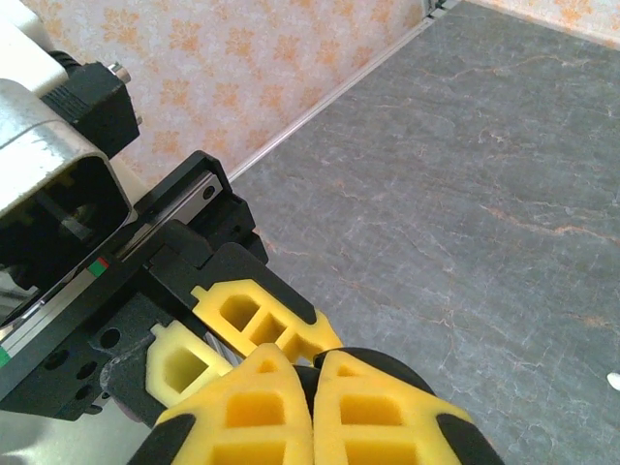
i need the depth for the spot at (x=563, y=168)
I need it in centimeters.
Approx. 49.3 centimeters
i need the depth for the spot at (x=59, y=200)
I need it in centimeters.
Approx. 7.6 centimeters
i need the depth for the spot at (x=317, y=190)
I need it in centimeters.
Approx. 63.2 centimeters
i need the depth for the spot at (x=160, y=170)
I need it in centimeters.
Approx. 73.0 centimeters
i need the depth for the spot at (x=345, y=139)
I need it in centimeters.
Approx. 66.4 centimeters
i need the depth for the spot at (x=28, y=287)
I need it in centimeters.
Approx. 9.8 centimeters
